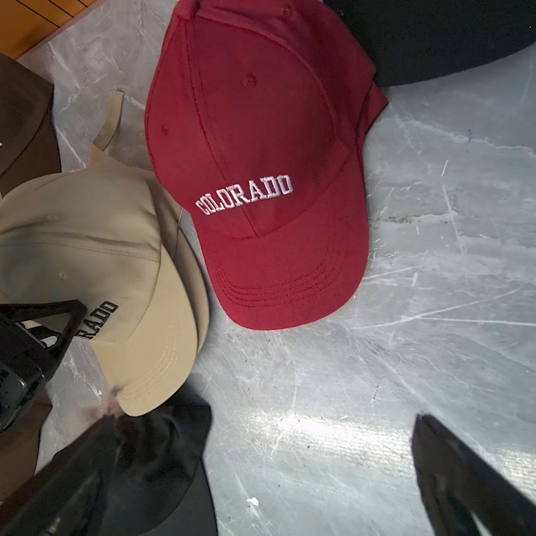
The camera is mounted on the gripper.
If you ran np.flipud on the photo, which side would the beige cap at (73, 235) appear on, left or right?
Left
Assuming identical actual sizes, which would cover fewer pixels: the red cap at (266, 103) or the beige cap at (73, 235)?
The beige cap
If the beige cap at (73, 235) is handed over to where the red cap at (266, 103) sits, which way does it travel in the image, left or right?
Right
With two side-by-side cameras at this spot, which would have the smaller pixel offset between views: the red cap at (266, 103) or the beige cap at (73, 235)?
The beige cap
